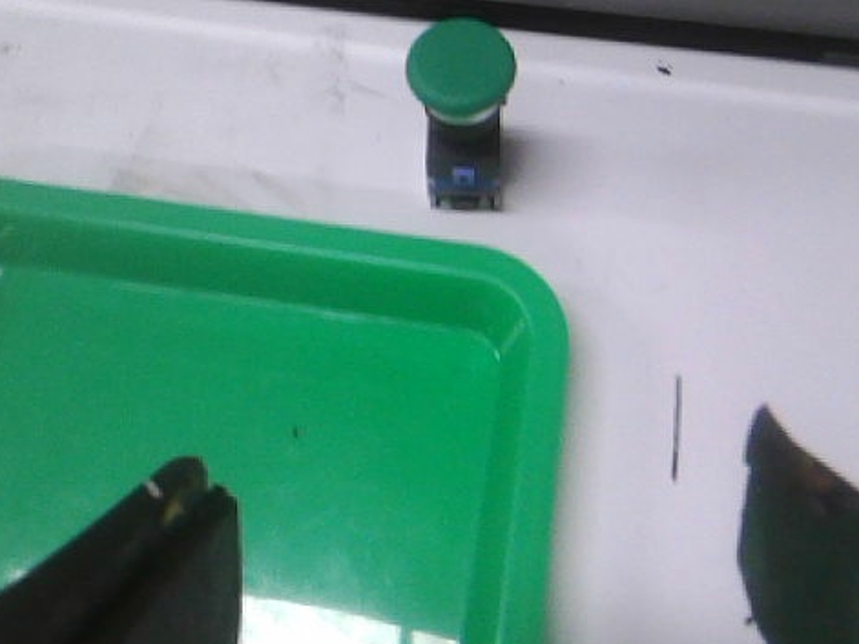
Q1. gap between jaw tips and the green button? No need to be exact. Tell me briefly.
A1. Distance from the claw tips to the green button is estimated at 215 mm.

